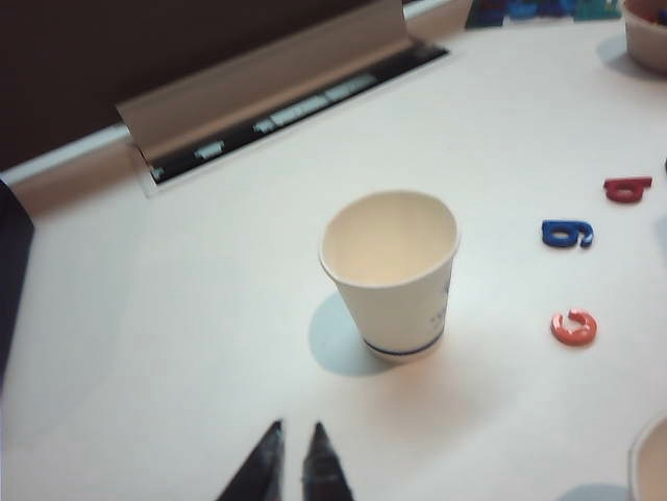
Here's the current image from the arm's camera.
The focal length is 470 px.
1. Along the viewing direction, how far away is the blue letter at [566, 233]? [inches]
approximately 13.0 inches
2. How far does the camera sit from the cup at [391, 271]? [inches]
approximately 11.6 inches
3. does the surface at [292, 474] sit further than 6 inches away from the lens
yes
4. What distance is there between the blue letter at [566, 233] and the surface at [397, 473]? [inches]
approximately 7.9 inches
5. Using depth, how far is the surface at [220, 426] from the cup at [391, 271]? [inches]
approximately 5.4 inches
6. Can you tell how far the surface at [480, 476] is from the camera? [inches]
approximately 9.1 inches
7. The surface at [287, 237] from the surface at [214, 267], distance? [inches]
approximately 2.5 inches
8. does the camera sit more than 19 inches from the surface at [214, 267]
no
